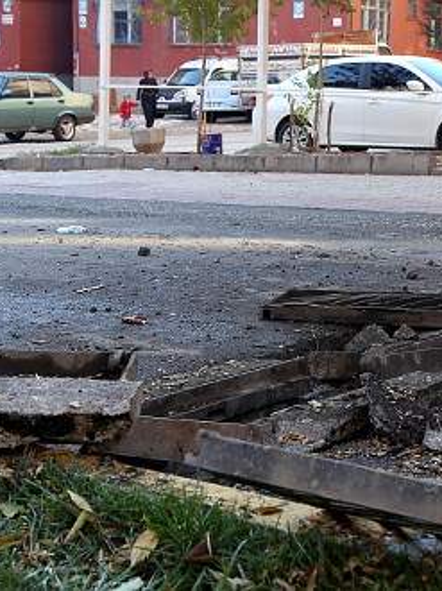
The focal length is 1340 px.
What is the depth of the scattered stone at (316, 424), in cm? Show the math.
Endpoints: (267, 437), (368, 413)
Actual span ≈ 33.0 cm
Span in the image = √((368 − 267)² + (437 − 413)²) = 104 px
Distance from the camera = focal length × actual span / span in the image = 1340 × 33.0 / 104 = 425.2 cm
